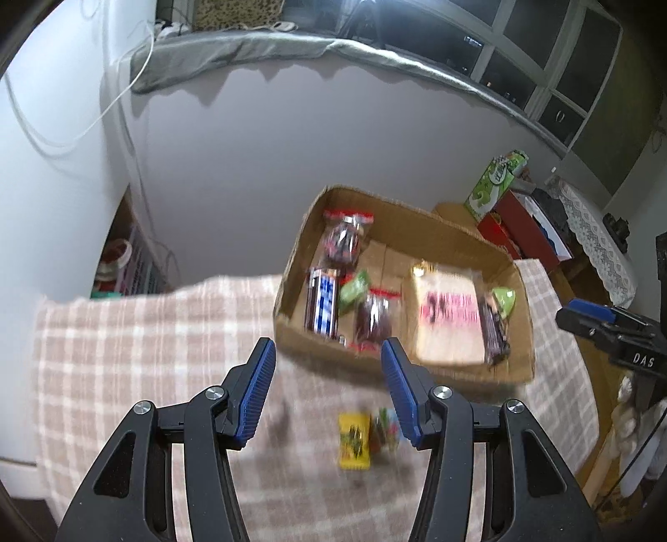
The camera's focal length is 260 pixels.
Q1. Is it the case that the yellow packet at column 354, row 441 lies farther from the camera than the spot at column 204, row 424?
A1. Yes

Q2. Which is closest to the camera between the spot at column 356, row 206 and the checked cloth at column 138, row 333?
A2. The checked cloth at column 138, row 333

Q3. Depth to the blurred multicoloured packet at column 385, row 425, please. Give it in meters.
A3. About 0.182 m

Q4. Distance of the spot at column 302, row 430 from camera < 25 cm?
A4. Yes

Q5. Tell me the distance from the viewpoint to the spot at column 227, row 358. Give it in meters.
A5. About 0.205 m

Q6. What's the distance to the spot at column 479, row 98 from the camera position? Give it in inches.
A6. About 19.3 in

